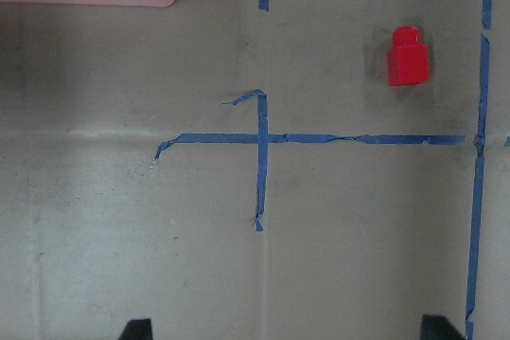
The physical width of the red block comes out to 40 millimetres.
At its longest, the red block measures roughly 60 millimetres.
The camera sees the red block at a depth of 441 millimetres.
